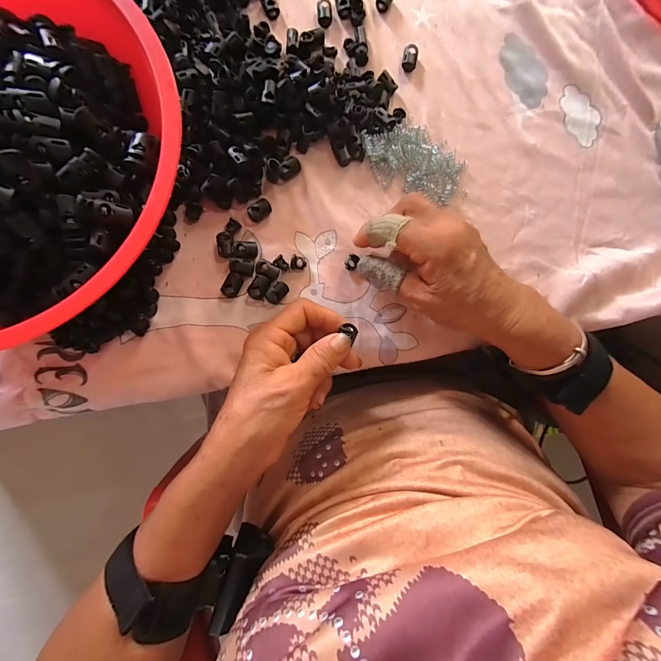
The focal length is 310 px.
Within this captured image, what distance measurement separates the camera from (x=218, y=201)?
10.66 inches

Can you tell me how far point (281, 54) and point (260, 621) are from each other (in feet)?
1.43

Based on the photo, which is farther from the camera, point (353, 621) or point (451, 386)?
point (451, 386)

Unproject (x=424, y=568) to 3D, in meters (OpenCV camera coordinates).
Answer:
(0.051, 0.130, 0.172)

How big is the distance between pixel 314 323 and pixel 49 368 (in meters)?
0.21

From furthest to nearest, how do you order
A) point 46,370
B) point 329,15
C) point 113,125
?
point 329,15, point 46,370, point 113,125

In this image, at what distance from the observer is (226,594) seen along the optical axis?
9.04 inches

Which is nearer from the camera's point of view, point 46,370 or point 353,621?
point 353,621

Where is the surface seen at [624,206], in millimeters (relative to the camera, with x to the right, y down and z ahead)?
(314, -132, 335)

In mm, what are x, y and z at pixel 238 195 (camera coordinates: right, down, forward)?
(-80, -117, 272)

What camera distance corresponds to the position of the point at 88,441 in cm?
84.2

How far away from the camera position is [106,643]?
0.18m

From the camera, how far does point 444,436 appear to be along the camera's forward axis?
9.88 inches

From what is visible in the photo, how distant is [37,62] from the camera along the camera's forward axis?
0.624 ft

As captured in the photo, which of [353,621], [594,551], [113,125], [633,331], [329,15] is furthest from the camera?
[633,331]

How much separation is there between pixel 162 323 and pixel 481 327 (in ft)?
0.83

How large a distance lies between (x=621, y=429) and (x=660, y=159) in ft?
1.07

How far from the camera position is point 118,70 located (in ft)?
0.69

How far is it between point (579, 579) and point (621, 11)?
56.7cm

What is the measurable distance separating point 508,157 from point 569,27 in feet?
0.55

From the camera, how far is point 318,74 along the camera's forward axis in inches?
10.59

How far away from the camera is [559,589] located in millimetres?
154

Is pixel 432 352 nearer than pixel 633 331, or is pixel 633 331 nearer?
pixel 432 352
